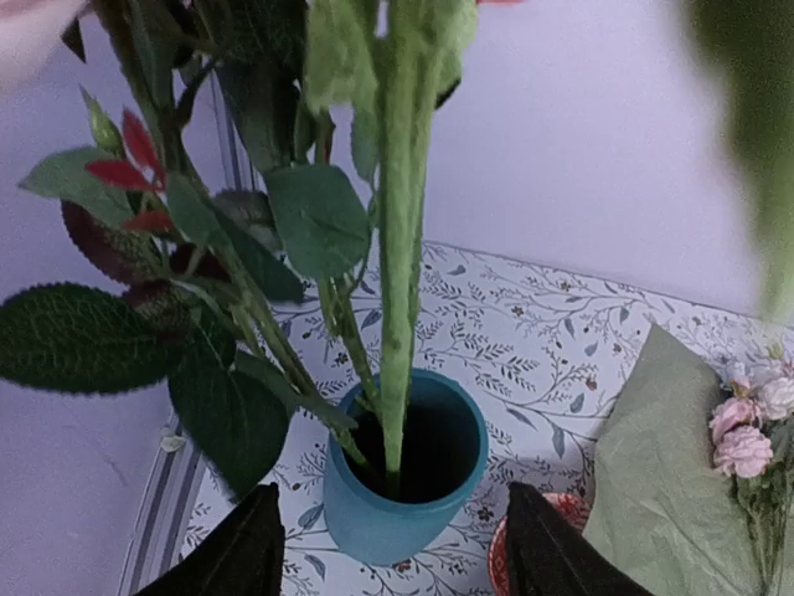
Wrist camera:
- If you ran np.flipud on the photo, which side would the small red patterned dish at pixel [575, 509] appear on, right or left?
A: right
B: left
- A
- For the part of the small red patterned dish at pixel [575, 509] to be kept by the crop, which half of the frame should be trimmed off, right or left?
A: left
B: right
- A
